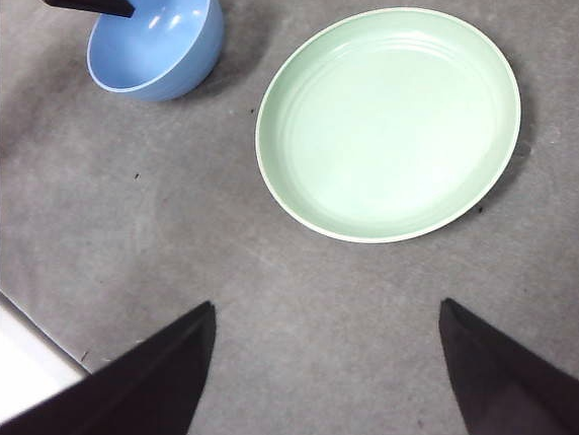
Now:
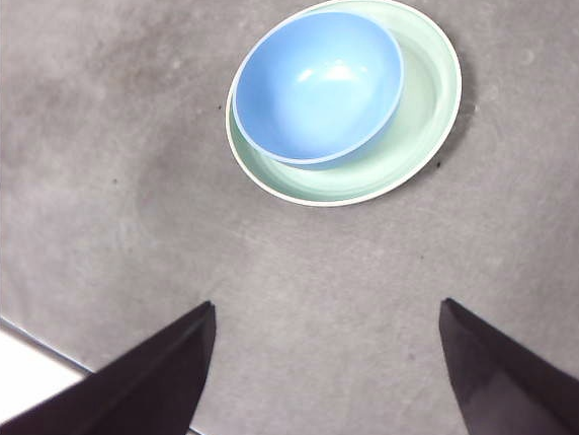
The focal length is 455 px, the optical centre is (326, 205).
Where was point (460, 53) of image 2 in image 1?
[522, 84]
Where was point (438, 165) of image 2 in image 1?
[480, 211]
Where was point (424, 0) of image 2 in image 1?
[489, 18]
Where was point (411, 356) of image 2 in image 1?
[420, 422]
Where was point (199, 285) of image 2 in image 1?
hidden
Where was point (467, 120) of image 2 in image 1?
[519, 163]
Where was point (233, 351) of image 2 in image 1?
[232, 379]
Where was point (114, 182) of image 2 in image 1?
[136, 176]
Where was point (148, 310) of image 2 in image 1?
[152, 319]
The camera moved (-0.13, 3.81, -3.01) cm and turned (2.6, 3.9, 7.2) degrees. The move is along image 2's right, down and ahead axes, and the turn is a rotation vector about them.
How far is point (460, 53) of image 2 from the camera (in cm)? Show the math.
Match in image 1: (522, 84)
Lens distortion: small
With the camera's turn undone = (522, 84) rotated by (-2.6, -3.9, -7.2) degrees = (470, 88)
Parallax in y = 88 - 53 = 35 px
Pixels from centre = 88 - 205 = -117 px
Depth = (focal length * move down - pixels from centre * move ahead) / parallax = (455 * 3.81 - (-117) * (-3.01)) / 35 = (1733.55 - 352.17) / 35 = 1381.38 / 35 = 39.5 cm
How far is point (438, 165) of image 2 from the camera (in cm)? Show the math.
Match in image 1: (480, 211)
Lens distortion: small
With the camera's turn undone = (480, 211) rotated by (-2.6, -3.9, -7.2) degrees = (447, 214)
Parallax in y = 214 - 165 = 49 px
Pixels from centre = 214 - 205 = 9 px
Depth = (focal length * move down - pixels from centre * move ahead) / parallax = (455 * 3.81 - 9 * (-3.01)) / 49 = (1733.55 - (-27.09)) / 49 = 1760.64 / 49 = 35.9 cm
